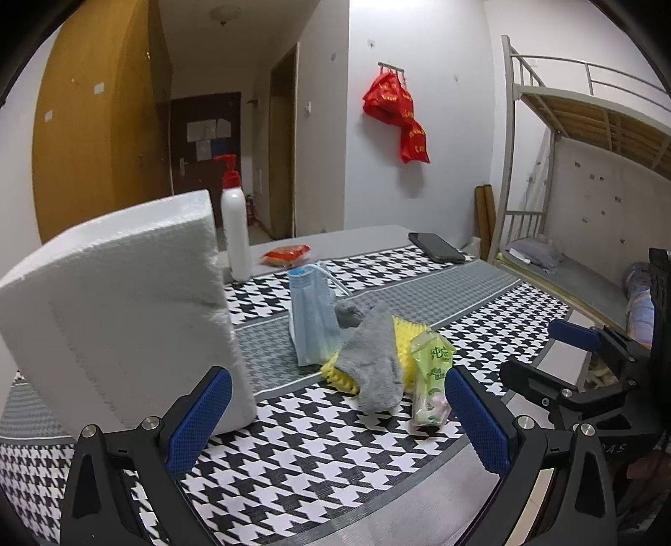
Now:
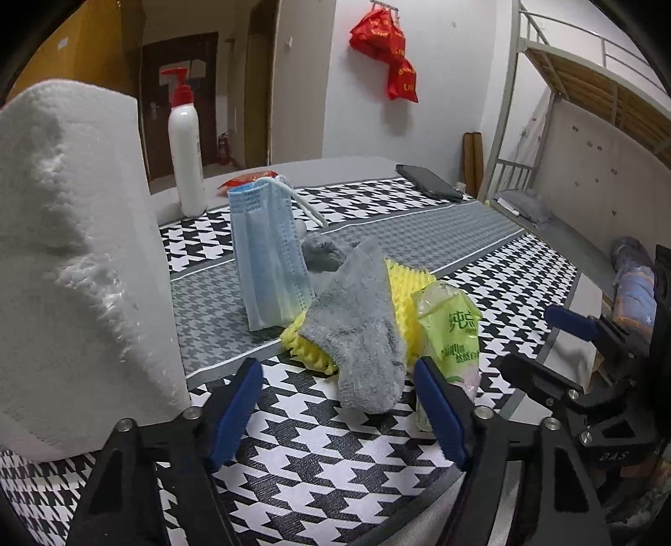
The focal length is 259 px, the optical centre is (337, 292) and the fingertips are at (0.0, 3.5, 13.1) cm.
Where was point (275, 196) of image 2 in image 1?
[318, 277]
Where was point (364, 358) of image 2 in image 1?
[376, 379]
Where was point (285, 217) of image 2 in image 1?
[324, 290]
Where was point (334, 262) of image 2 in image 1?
[357, 320]
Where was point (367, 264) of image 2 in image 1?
[379, 321]
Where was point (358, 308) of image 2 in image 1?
[373, 349]
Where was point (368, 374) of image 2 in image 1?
[378, 387]
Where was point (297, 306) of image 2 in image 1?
[331, 350]
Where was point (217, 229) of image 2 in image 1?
[263, 293]
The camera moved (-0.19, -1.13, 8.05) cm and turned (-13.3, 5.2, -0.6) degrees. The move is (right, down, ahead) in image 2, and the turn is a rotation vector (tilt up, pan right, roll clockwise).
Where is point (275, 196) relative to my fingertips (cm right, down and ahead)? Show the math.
Same point in image 1: (318, 277)
Lens distortion: too large to triangulate
Depth by eye ≈ 12.7 cm
Right of the camera ≈ -3.3 cm
Down from the camera ≈ -5.1 cm
From the fingertips = (right, down, depth) − fingertips = (-3.3, -5.1, 12.7) − (0.0, 3.5, 13.1) = (-3.3, -8.6, -0.4) cm
If I closed now, would that point be between the fingertips? no
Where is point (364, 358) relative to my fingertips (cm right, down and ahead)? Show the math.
Same point in image 1: (376, 379)
Lens distortion: too large to triangulate
Depth by eye ≈ 12.6 cm
Right of the camera = (x − centre x) × depth ÷ focal length = (364 − 337) × 12.6 ÷ 259 = 1.3 cm
Down from the camera = (y − centre y) × depth ÷ focal length = (358 − 292) × 12.6 ÷ 259 = 3.2 cm
From the fingertips = (right, down, depth) − fingertips = (1.3, 3.2, 12.6) − (0.0, 3.5, 13.1) = (1.3, -0.3, -0.5) cm
If I closed now, would that point be between the fingertips? yes
